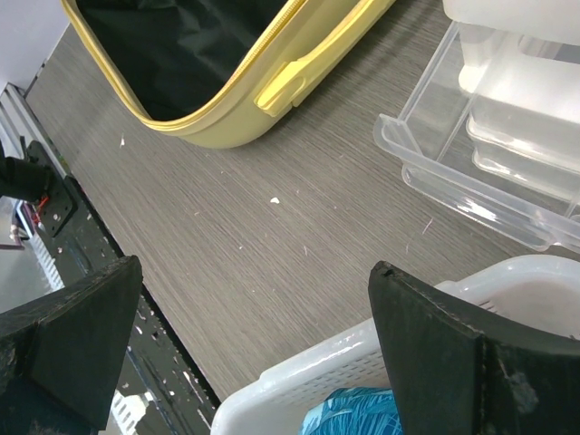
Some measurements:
the depth move for the white perforated basket at pixel [544, 290] to reach the luggage at pixel [213, 63], relative to the camera, is farther
For horizontal centring in the image, the white perforated basket at pixel [544, 290] has to move to the left.
Vertical direction in the photo, the white perforated basket at pixel [544, 290] to the luggage at pixel [213, 63]: up.
